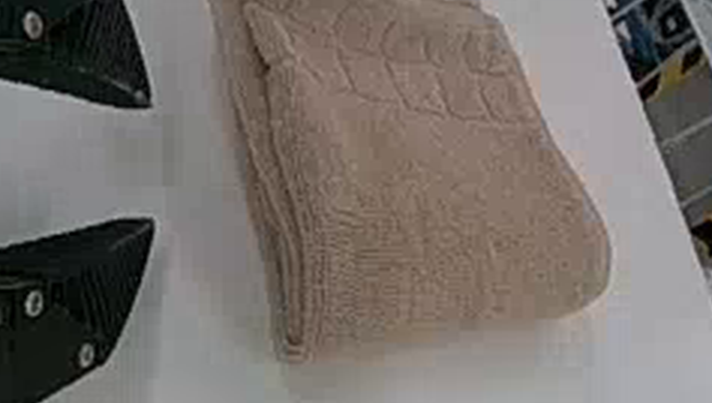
the depth at point (301, 329)? Tell me briefly.
Answer:
24.4cm.
Quick check: how far is point (301, 329) from point (665, 278)? Tell me briefly.
Answer:
approx 28.8cm
Depth of point (452, 353) from the viewer? Tell me briefly.
Answer:
Close to 29.7cm.
Distance from camera: which is greater, point (665, 278) or point (644, 7)? Answer in a sentence.
Answer:
Point (644, 7) is farther.
Estimate the true distance between point (452, 353) and point (551, 37). Tell me briefly.
Answer:
Estimated: 31.0cm.
